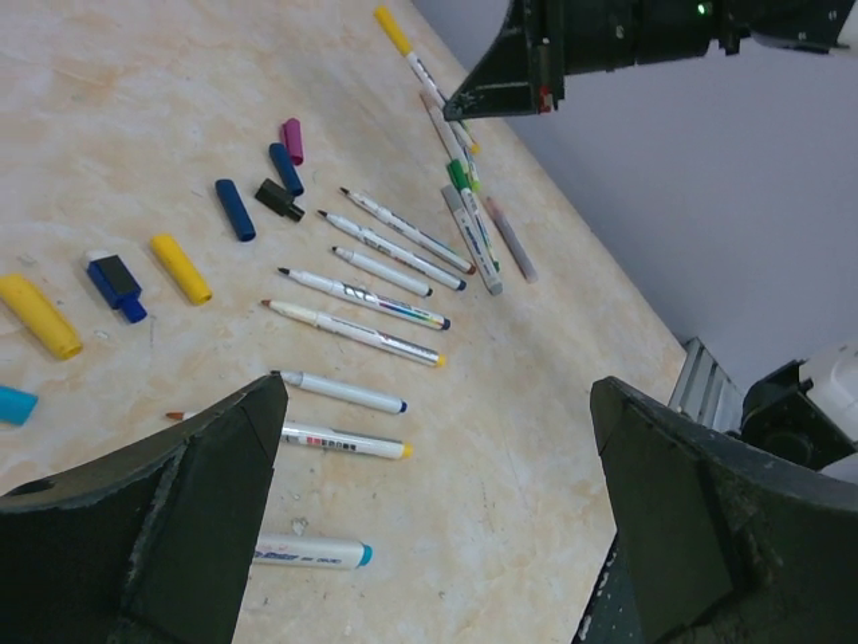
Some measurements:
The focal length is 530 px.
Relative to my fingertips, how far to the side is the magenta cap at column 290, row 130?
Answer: left 11.5 centimetres
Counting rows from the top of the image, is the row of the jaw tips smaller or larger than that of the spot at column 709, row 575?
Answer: smaller
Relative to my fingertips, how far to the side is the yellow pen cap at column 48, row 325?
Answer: left 16.7 centimetres
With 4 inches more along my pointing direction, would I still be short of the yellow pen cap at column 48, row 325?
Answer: no
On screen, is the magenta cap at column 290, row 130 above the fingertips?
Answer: yes
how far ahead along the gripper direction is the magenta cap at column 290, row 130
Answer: 28.7 centimetres
